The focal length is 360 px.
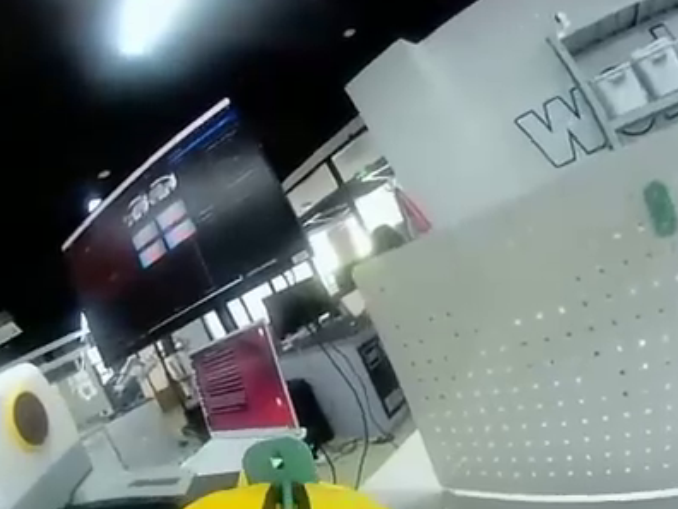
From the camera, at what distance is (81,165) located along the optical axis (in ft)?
7.46

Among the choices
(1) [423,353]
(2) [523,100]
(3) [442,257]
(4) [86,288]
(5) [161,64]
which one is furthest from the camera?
(2) [523,100]

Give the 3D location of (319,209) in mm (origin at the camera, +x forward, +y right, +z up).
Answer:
(4739, -247, 585)

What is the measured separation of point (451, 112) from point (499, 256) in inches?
103.83

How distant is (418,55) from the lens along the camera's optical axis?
8.610ft

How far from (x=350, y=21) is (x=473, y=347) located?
2681mm

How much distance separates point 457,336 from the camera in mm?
390

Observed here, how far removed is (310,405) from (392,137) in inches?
87.85

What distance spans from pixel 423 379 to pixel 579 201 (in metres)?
0.29

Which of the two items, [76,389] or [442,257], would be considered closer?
[442,257]

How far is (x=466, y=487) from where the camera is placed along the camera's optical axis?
0.42 m

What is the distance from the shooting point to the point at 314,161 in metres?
4.42

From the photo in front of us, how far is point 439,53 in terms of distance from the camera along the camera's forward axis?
100.41 inches

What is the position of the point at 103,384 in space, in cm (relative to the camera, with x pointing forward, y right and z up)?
(409.1, -331.0, -176.5)

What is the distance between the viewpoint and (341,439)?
8.244 ft

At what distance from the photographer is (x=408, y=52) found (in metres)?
2.64

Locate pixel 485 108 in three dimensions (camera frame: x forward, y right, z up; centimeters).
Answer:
(248.0, 114.6, 114.3)

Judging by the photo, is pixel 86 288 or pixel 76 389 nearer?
pixel 86 288

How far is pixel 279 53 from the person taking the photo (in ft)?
7.84

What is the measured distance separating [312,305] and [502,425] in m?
2.79

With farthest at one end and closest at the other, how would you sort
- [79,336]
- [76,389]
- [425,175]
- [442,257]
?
[79,336]
[76,389]
[425,175]
[442,257]

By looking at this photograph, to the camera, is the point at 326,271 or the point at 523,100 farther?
the point at 326,271

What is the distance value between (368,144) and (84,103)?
293.5cm
